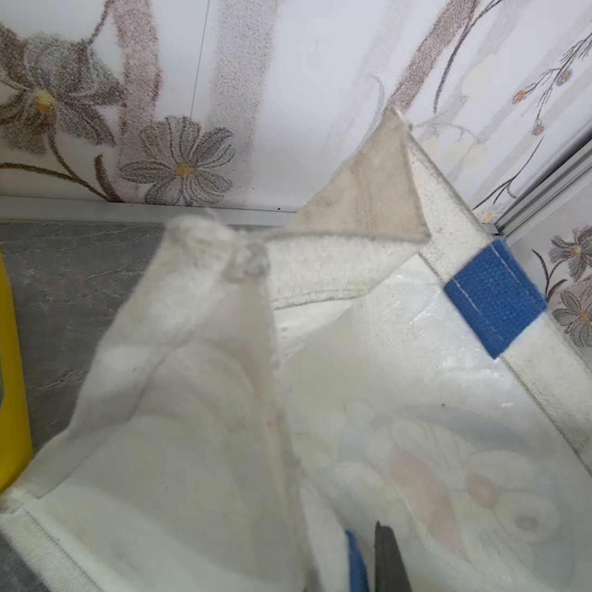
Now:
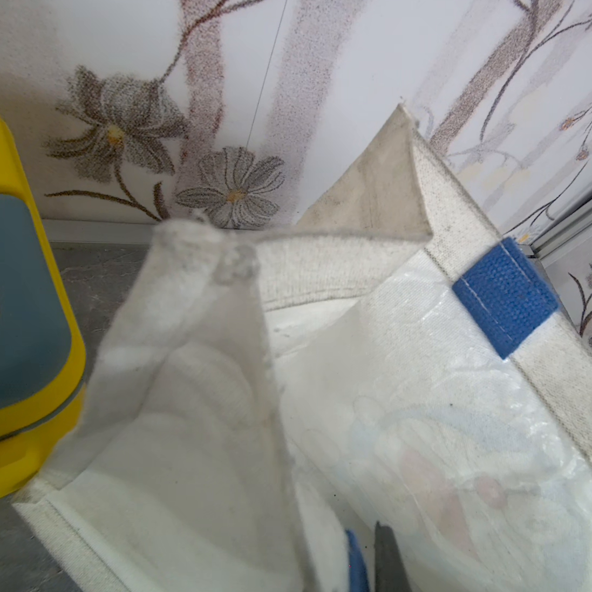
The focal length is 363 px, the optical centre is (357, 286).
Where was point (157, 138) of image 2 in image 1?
[92, 106]
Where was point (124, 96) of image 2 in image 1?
[50, 58]
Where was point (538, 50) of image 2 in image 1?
[483, 18]
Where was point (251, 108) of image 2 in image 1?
[191, 74]
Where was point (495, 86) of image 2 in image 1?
[443, 55]
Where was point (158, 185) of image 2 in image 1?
[99, 158]
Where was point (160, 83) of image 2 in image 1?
[88, 44]
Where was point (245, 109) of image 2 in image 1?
[185, 75]
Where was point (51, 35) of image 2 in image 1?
out of view
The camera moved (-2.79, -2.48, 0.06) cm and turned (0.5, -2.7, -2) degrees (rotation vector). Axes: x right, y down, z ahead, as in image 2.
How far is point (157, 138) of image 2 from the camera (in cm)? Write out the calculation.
In image 1: (92, 106)
Lens distortion: small, but non-square pixels can throw off triangulation
Estimated depth ≈ 30.1 cm
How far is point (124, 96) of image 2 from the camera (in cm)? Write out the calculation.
In image 1: (50, 58)
Lens distortion: small, but non-square pixels can throw off triangulation
Estimated depth ≈ 26.6 cm
